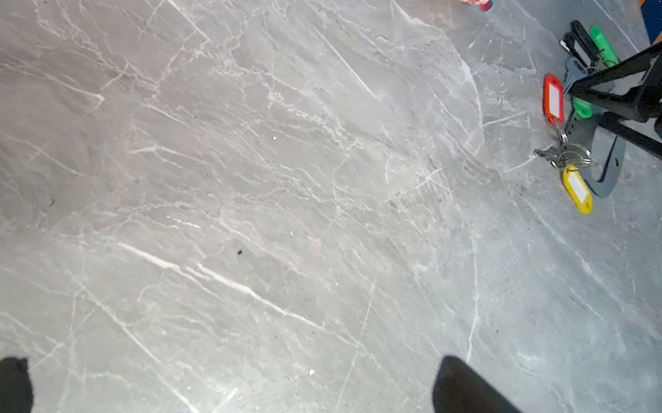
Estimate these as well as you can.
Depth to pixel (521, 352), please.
Around 370 mm.
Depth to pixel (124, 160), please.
Around 187 mm.
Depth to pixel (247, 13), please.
Around 237 mm.
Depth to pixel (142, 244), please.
Around 191 mm.
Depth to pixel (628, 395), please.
Around 456 mm.
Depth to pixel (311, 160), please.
Around 260 mm.
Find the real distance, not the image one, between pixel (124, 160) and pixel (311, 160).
Around 113 mm.
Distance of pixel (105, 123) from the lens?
Around 181 mm.
